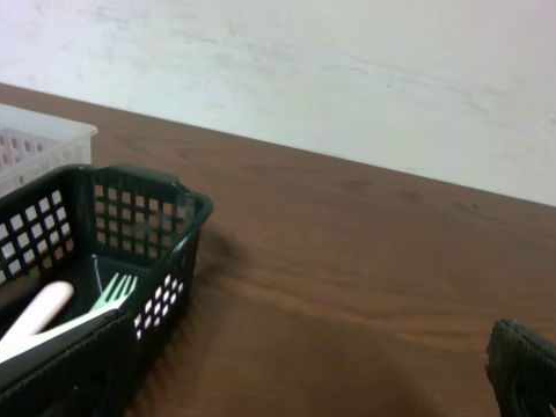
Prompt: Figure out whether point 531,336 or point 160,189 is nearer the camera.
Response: point 531,336

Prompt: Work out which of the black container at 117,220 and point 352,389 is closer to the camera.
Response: point 352,389

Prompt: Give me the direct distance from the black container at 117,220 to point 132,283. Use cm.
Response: 5.4cm

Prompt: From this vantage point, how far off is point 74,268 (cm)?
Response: 33.0cm

